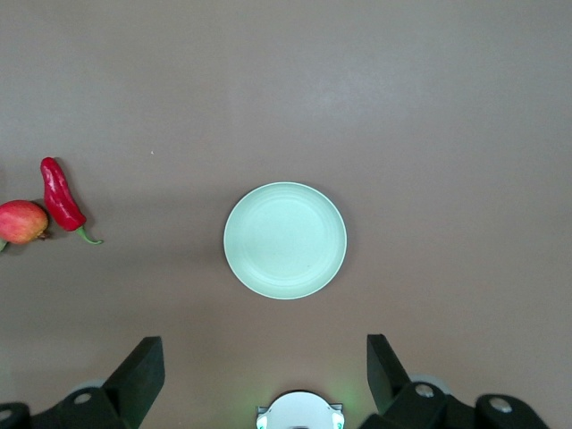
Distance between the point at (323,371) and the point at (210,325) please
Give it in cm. Approx. 25.8 cm.
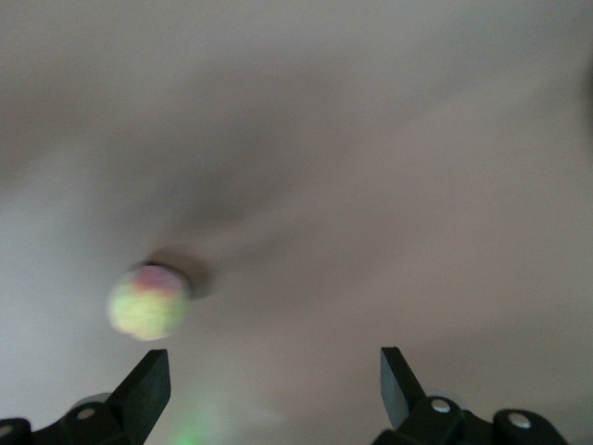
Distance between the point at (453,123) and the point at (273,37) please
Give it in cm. Approx. 16.0 cm.
